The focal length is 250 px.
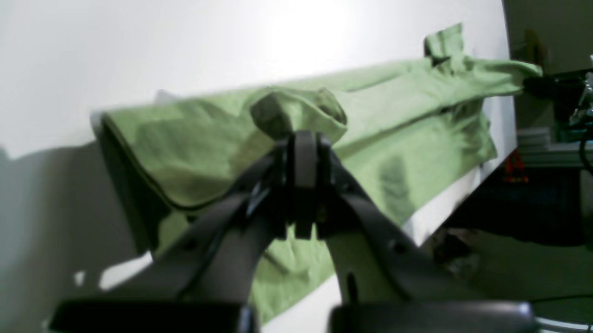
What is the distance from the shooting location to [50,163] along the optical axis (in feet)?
0.412

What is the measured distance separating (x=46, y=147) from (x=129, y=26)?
81 mm

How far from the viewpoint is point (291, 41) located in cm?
22.4

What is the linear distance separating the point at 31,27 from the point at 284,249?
20.3 cm

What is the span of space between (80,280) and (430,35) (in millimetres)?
490

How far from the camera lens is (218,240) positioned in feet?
0.213

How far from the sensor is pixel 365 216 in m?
0.072

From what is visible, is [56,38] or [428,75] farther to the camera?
[428,75]

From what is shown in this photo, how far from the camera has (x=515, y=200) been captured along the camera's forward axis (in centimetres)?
86.2

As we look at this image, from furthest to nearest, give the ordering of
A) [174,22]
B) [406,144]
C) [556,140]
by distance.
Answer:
[556,140] > [406,144] > [174,22]

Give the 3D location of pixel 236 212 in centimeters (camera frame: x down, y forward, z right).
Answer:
(1.3, 7.5, -2.0)

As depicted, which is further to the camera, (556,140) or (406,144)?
(556,140)

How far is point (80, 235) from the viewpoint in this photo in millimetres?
135

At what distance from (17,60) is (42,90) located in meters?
0.016

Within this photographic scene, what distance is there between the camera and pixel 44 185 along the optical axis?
0.124 meters

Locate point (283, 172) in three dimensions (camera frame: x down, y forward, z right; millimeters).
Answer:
(1, 97, -7)

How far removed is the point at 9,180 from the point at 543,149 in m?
1.223

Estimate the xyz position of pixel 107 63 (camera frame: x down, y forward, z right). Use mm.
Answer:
(-60, 140, -109)

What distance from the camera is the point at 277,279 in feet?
0.692

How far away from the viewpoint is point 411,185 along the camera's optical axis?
352 millimetres

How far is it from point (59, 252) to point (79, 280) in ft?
0.059

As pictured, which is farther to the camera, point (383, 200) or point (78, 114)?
point (383, 200)

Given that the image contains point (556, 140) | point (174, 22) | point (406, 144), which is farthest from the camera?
point (556, 140)
